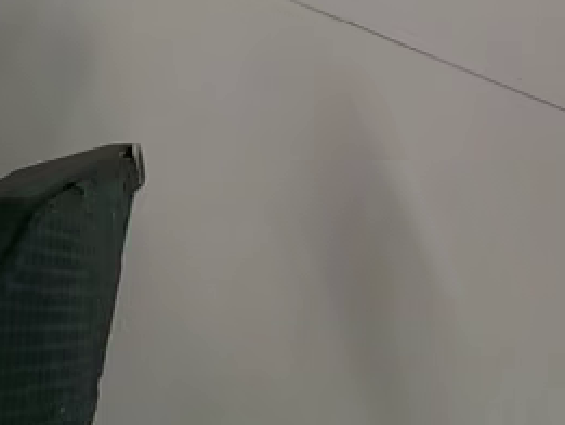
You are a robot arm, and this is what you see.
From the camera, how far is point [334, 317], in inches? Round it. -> 7 inches
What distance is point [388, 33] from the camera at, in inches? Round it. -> 10 inches
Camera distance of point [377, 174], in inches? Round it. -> 8 inches
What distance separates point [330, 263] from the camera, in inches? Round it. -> 7 inches
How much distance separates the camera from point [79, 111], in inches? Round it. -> 8 inches
